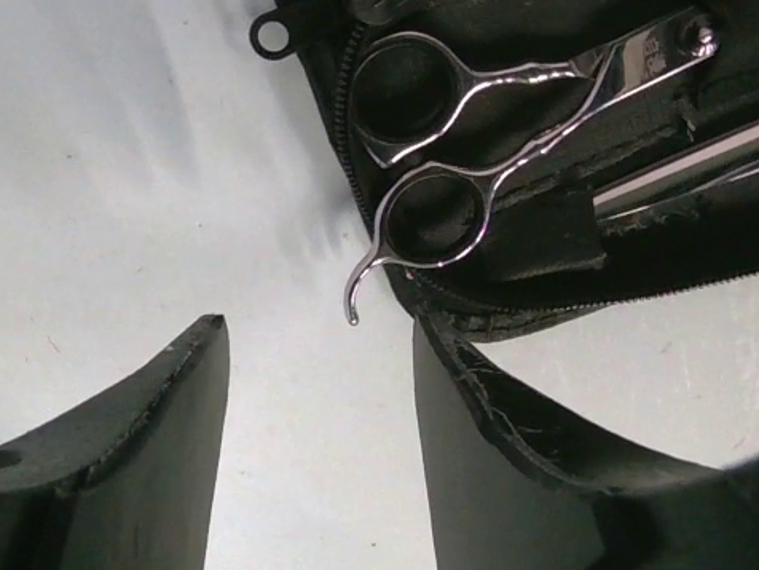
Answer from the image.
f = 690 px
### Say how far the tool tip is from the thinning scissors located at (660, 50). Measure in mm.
Approximately 96 millimetres.

